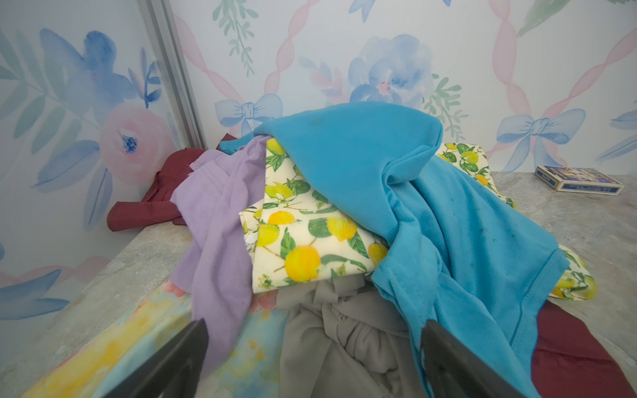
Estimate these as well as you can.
Would the maroon cloth at <129, 214> have to move leftward in the picture to reach its centre?
no
Sliding the camera sideways to get the maroon cloth at <129, 214> out of the shot quickest, which way should it move, right or left?
right
Suppose the image were accidentally flipped left-to-right. On which side of centre would the teal-blue cloth at <472, 267> then be, right or left?
left
